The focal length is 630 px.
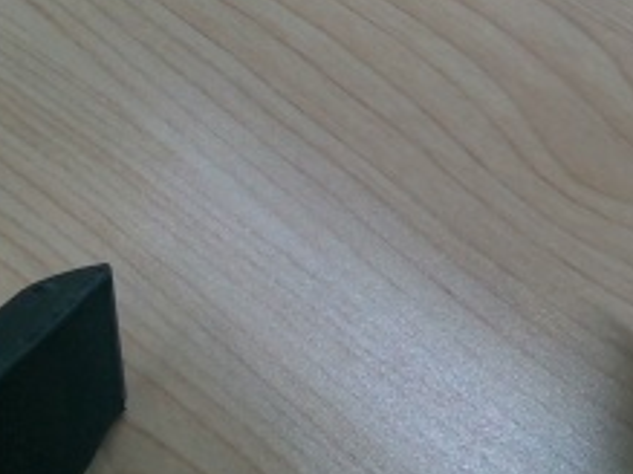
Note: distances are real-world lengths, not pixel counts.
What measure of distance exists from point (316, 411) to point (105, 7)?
10.3cm

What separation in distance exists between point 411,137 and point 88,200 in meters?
0.063

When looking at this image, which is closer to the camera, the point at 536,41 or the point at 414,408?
the point at 414,408

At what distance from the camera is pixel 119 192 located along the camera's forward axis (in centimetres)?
11.9

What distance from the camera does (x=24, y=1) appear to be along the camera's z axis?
5.75 inches

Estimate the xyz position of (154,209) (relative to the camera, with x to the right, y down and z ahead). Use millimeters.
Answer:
(-30, -5, 117)

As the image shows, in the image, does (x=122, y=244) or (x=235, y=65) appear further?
(x=235, y=65)

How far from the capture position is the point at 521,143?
4.86 inches

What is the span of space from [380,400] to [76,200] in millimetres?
67

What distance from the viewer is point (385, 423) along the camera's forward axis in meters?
0.097

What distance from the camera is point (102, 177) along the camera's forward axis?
0.397ft

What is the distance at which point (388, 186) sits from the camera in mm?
119

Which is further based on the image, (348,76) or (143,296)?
(348,76)

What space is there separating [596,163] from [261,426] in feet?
0.264

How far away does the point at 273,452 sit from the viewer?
95mm

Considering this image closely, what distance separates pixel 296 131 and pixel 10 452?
0.081 meters

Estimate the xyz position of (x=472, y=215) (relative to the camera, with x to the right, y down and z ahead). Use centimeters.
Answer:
(2.9, -0.4, 11.5)

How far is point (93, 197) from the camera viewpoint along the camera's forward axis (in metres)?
0.119

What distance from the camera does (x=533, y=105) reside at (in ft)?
0.421

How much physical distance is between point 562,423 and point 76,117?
107 mm

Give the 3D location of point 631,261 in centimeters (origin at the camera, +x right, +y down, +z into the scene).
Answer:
(5.7, 0.4, 11.0)
